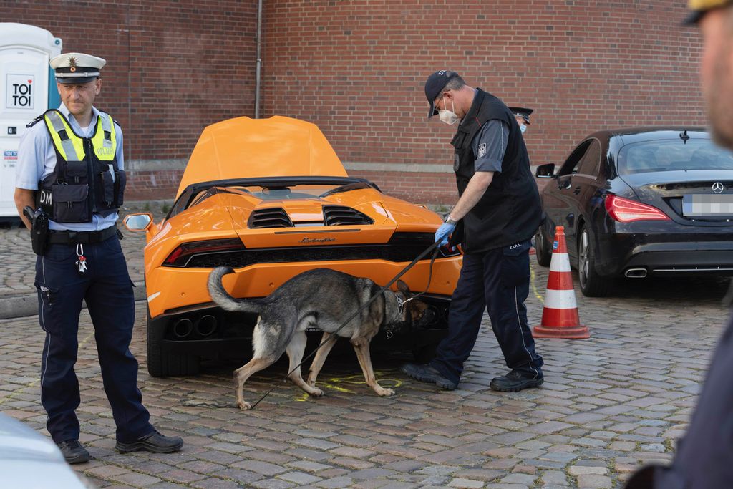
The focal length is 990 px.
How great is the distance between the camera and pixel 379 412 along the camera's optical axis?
5652 mm

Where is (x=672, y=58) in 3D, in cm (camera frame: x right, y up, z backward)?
(524, 319, -1702)

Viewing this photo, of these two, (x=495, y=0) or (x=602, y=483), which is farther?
(x=495, y=0)

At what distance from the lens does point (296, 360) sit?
602 centimetres

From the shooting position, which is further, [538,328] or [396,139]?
[396,139]

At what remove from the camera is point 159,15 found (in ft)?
53.7

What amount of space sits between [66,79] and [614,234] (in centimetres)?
539

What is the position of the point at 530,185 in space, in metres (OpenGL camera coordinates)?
(0.99, 0.36, -6.04)

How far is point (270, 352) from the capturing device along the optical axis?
18.2 ft

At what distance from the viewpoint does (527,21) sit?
1625 cm

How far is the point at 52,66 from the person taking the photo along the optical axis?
15.9 feet

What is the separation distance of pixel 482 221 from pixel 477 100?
0.73 metres

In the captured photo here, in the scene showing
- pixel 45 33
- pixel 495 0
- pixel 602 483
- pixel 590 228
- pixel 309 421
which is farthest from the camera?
pixel 495 0

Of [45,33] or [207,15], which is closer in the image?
[45,33]

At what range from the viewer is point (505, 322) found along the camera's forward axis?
6.03 meters

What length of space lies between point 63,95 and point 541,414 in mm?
3085

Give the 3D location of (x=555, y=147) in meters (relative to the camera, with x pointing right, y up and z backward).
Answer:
(3.17, 1.62, -16.62)

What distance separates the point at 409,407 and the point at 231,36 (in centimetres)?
1287

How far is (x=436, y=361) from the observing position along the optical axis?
6.22 m

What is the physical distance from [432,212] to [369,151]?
10611 millimetres

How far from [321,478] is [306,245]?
167 cm

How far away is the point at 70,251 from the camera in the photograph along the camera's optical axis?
4773 mm

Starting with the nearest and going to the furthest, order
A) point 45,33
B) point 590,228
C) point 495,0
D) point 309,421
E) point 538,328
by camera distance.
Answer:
point 309,421 → point 538,328 → point 590,228 → point 45,33 → point 495,0
